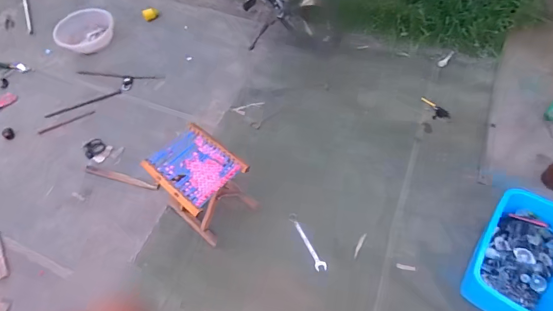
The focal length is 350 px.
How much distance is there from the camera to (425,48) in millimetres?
1713

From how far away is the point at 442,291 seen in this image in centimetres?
120.9

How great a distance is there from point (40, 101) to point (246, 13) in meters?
1.181

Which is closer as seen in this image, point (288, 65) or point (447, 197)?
point (447, 197)

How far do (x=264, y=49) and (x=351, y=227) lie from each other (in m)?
1.050

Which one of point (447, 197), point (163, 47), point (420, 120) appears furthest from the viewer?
point (163, 47)

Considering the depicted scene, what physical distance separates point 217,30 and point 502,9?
1.426 meters

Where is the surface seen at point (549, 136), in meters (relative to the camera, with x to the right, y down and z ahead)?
(1.141, -0.081, 1.478)

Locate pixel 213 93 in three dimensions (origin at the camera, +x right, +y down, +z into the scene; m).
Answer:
(-0.312, -0.304, 1.751)

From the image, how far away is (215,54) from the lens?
188.7cm

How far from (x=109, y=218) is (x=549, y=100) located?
194.4 centimetres

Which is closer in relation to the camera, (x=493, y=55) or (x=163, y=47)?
(x=493, y=55)

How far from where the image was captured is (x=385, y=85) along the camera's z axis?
66.52 inches

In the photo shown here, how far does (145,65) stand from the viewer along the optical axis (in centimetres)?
188.4

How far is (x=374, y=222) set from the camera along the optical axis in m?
1.321

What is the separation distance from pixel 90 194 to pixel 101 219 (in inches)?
5.57

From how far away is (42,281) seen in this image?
1301 millimetres

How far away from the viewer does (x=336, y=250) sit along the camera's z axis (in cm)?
128.7

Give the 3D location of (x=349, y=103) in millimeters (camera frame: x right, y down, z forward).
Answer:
(339, -241, 1647)

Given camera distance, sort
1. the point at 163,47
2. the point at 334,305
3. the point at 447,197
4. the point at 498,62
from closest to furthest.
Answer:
the point at 334,305 → the point at 447,197 → the point at 498,62 → the point at 163,47

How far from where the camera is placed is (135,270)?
1307mm

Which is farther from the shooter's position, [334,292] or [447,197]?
[447,197]

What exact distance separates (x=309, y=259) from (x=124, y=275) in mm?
680
